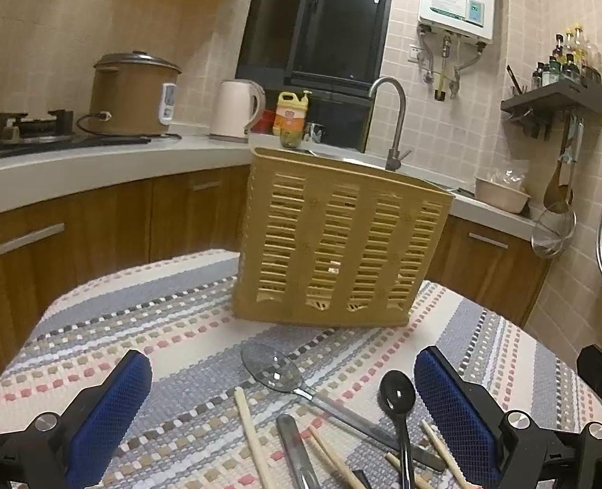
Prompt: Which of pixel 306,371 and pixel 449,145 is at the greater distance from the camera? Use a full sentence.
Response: Between pixel 306,371 and pixel 449,145, the object deeper in the scene is pixel 449,145.

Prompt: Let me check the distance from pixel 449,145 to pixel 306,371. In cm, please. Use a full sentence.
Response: A string stretched from pixel 449,145 to pixel 306,371 would measure 140 cm.

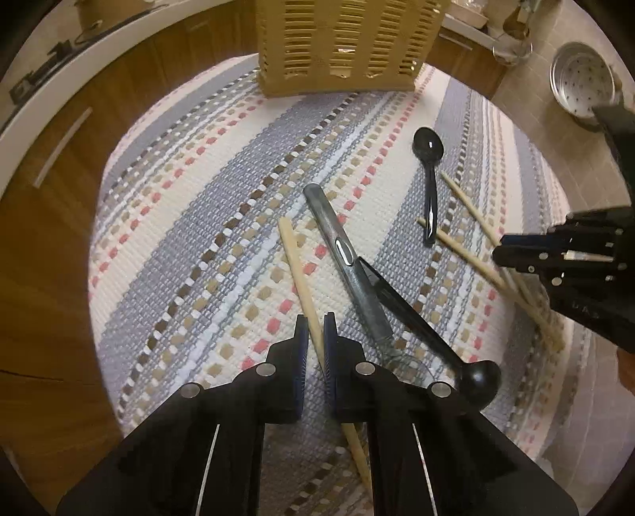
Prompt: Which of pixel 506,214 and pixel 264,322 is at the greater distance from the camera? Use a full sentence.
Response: Between pixel 506,214 and pixel 264,322, the object deeper in the scene is pixel 506,214.

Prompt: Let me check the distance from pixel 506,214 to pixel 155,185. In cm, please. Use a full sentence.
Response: A string stretched from pixel 506,214 to pixel 155,185 would measure 30 cm.

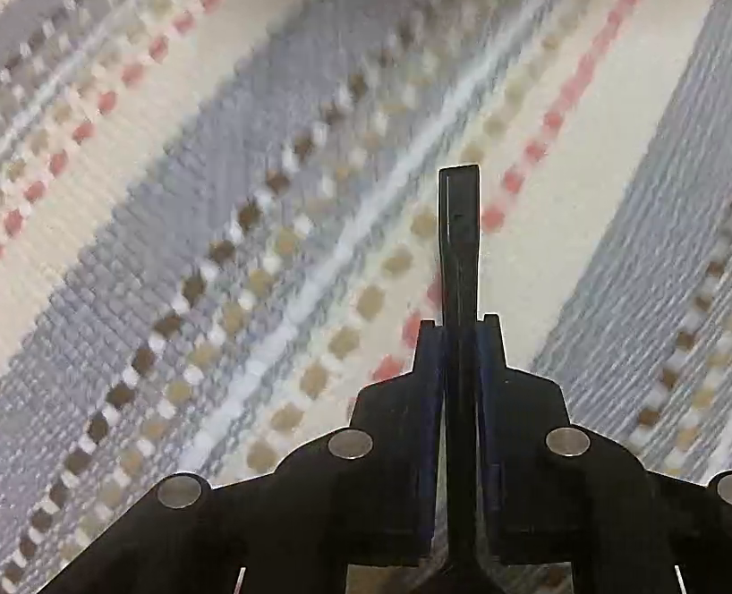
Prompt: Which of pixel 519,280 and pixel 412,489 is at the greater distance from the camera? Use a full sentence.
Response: Between pixel 519,280 and pixel 412,489, the object deeper in the scene is pixel 519,280.

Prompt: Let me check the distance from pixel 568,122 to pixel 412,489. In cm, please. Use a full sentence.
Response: A string stretched from pixel 568,122 to pixel 412,489 would measure 11 cm.

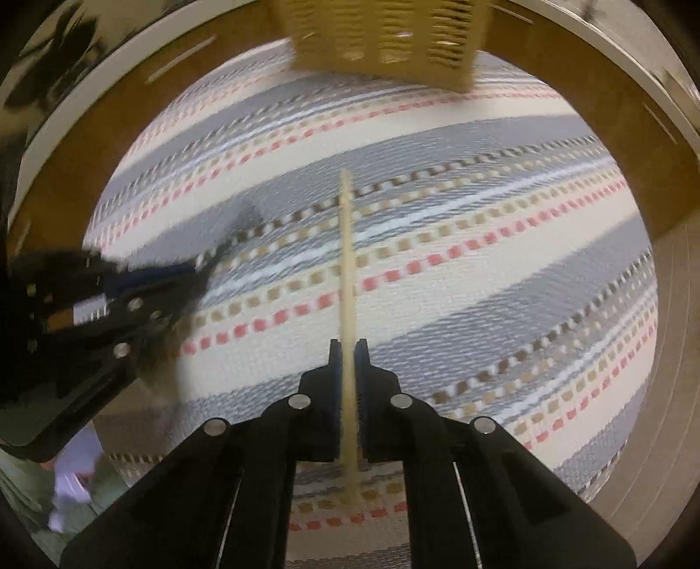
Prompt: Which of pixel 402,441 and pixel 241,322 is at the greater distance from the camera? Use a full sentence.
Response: Between pixel 402,441 and pixel 241,322, the object deeper in the scene is pixel 241,322.

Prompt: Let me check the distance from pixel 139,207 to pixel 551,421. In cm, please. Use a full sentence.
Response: A string stretched from pixel 139,207 to pixel 551,421 would measure 37 cm.

